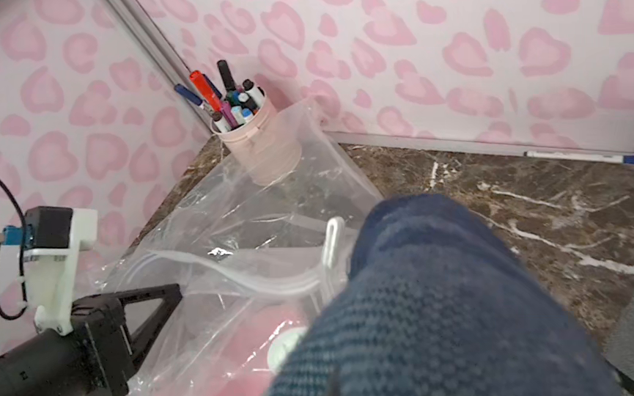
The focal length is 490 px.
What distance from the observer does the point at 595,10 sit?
43.7cm

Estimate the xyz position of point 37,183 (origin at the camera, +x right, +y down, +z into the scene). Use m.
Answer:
(-0.411, -0.028, 0.788)

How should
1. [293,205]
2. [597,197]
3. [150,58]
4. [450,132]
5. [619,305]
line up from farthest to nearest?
[150,58], [293,205], [450,132], [597,197], [619,305]

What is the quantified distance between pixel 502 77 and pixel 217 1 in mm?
424

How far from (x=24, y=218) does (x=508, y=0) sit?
1.557 feet

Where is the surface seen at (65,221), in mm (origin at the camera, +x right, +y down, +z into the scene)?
(-196, 13, 421)

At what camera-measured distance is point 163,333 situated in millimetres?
509

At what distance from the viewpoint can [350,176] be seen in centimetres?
70.7

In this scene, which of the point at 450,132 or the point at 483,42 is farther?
the point at 450,132

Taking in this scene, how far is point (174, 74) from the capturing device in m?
0.886

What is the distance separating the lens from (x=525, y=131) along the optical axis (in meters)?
0.606

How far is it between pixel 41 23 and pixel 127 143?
0.715 feet

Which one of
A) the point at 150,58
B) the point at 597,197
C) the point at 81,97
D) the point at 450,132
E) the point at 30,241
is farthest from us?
the point at 150,58

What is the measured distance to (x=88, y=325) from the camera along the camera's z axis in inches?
16.13

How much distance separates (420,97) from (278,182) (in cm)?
25.5

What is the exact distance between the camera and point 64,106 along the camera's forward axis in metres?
0.792

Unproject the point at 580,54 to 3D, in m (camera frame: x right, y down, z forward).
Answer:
(0.280, -0.141, 0.482)

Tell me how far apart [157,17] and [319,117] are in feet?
1.025

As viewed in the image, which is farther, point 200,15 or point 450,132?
point 200,15

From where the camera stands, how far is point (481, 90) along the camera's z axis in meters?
0.589

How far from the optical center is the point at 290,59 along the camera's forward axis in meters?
0.734

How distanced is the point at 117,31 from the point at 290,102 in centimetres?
30.7
